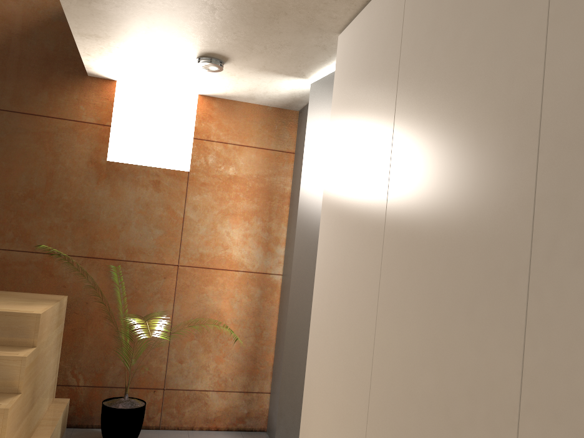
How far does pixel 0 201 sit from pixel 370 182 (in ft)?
9.49

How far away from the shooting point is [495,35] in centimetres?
145

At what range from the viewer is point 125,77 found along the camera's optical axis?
13.1ft

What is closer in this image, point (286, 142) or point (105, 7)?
point (105, 7)

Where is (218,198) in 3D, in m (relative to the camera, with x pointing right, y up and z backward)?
(-0.56, 0.16, -4.25)

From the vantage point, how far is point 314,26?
2.78 m

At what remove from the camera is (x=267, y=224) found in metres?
4.34

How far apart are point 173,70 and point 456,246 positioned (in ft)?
9.05

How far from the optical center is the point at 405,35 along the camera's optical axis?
200 centimetres

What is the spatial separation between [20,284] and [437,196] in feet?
10.8

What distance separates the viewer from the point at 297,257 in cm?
347

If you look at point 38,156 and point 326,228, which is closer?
point 326,228

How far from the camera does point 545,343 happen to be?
114 centimetres

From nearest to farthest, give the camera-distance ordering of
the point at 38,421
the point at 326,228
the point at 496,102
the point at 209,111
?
the point at 496,102
the point at 326,228
the point at 38,421
the point at 209,111

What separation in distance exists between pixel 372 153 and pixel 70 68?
279 centimetres

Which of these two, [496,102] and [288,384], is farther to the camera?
[288,384]

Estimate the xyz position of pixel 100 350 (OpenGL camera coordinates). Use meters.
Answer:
(-1.38, -0.95, -3.99)

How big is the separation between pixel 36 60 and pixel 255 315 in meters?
2.46

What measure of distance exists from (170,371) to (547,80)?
354 centimetres

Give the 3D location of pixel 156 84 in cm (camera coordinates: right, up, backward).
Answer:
(-100, 99, -410)

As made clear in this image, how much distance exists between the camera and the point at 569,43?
1.17 metres

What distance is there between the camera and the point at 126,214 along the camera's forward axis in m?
4.08

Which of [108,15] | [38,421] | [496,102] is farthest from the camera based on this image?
[38,421]
